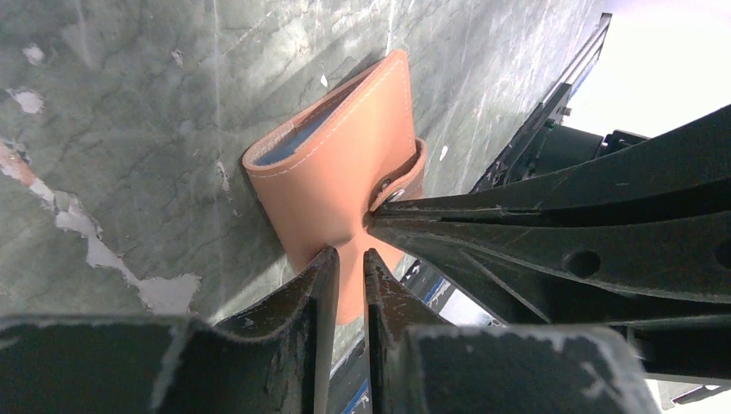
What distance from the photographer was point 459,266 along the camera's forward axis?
0.16 metres

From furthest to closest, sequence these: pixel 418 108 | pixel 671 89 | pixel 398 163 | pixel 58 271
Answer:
pixel 671 89, pixel 418 108, pixel 398 163, pixel 58 271

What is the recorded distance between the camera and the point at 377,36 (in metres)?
0.14

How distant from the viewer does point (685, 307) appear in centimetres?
9.8

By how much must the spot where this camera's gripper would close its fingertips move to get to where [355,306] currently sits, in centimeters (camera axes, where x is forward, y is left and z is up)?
(3.0, -0.2, -2.9)

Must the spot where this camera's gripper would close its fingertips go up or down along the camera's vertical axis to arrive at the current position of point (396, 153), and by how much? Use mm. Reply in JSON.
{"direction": "up", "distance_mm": 41}

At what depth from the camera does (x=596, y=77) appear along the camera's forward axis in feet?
2.01

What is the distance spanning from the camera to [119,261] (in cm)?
9.6

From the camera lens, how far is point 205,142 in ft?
0.34

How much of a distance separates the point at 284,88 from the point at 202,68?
2.9cm

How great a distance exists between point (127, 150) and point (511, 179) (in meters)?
0.36

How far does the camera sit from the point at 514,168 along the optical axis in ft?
1.22

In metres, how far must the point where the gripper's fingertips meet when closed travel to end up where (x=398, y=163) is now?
0.04

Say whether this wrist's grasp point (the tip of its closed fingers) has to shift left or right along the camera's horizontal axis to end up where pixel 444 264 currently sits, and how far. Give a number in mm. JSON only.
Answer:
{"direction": "right", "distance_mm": 40}

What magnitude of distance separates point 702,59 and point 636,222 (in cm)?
59.9

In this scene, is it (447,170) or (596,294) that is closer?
(596,294)

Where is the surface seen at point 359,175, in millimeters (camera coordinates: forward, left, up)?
(139, 2, 13)

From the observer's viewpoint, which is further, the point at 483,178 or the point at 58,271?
the point at 483,178

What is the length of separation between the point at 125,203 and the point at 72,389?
7.3cm

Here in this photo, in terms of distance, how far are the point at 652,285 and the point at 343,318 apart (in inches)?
4.81

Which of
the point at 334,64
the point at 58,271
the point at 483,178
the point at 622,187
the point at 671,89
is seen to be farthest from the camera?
the point at 671,89

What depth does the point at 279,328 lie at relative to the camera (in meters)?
0.07

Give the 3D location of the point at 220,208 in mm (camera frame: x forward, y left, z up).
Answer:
(115, 45, 0)

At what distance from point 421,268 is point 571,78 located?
357 mm

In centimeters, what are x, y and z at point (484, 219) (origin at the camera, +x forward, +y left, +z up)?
(13.4, -4.3, -0.4)

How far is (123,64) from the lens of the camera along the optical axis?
0.08 m
